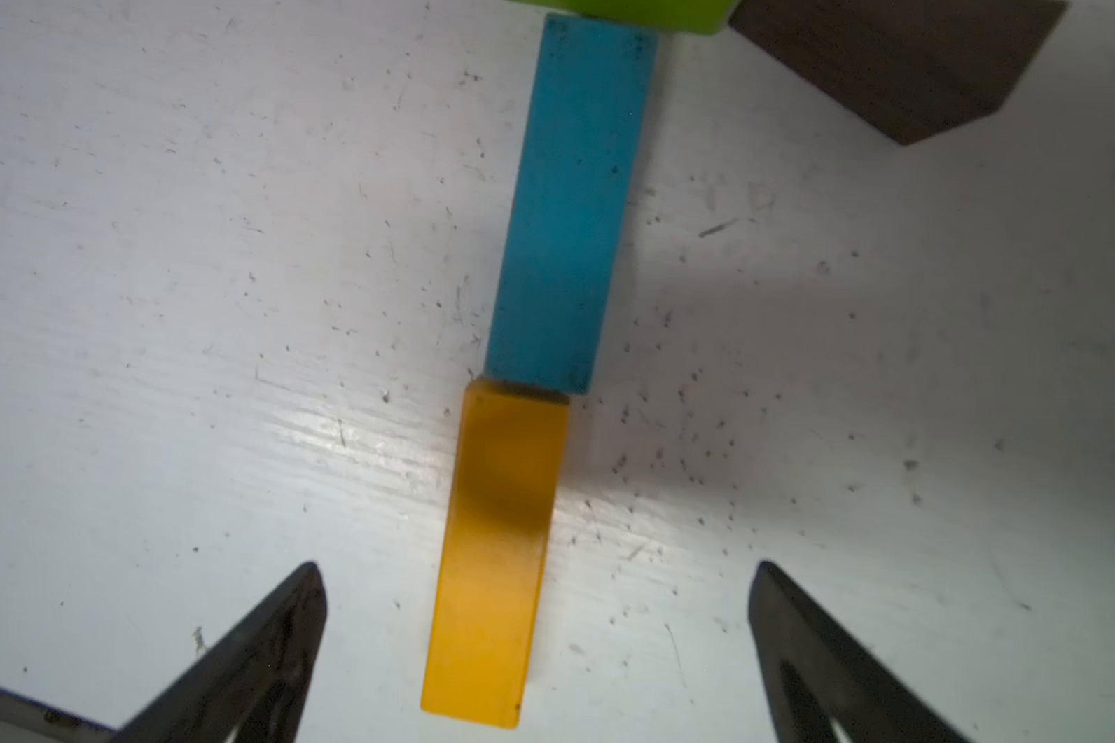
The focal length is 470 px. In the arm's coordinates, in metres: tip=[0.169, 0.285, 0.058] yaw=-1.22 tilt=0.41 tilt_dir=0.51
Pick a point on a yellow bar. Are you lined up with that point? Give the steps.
Yellow bar: at (497, 557)
Going straight down, the gripper lands at: (551, 507)
Error right in the image ≈ -0.015 m
Error up in the image ≈ -0.014 m
Image right, in the arm's axes = (cos(yaw), sin(yaw)) = (cos(-1.22), sin(-1.22)) = (0.344, -0.939)
Image up, in the arm's axes = (-sin(yaw), cos(yaw)) = (0.939, 0.344)
Move = error right × image right + error up × image up = -0.015 × (0.344, -0.939) + (-0.014) × (0.939, 0.344) = (-0.018, 0.009) m
Target = tip + move = (0.169, 0.285) + (-0.018, 0.009) = (0.151, 0.294) m
Distance to move = √((-0.018)² + 0.009²) = 0.02012 m
Lined up (within 0.02 m)? 0.02012 ≥ 0.02, so no
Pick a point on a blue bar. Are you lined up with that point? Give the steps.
Blue bar: at (573, 202)
Going straight down, the gripper lands at: (551, 507)
Error right in the image ≈ 0.006 m
Error up in the image ≈ 0.077 m
Image right, in the arm's axes = (cos(yaw), sin(yaw)) = (cos(-1.22), sin(-1.22)) = (0.344, -0.939)
Image up, in the arm's axes = (-sin(yaw), cos(yaw)) = (0.939, 0.344)
Move = error right × image right + error up × image up = 0.006 × (0.344, -0.939) + 0.077 × (0.939, 0.344) = (0.074, 0.021) m
Target = tip + move = (0.169, 0.285) + (0.074, 0.021) = (0.243, 0.306) m
Distance to move = √(0.074² + 0.021²) = 0.077 m
Lined up (within 0.02 m)? 0.077 ≥ 0.02, so no
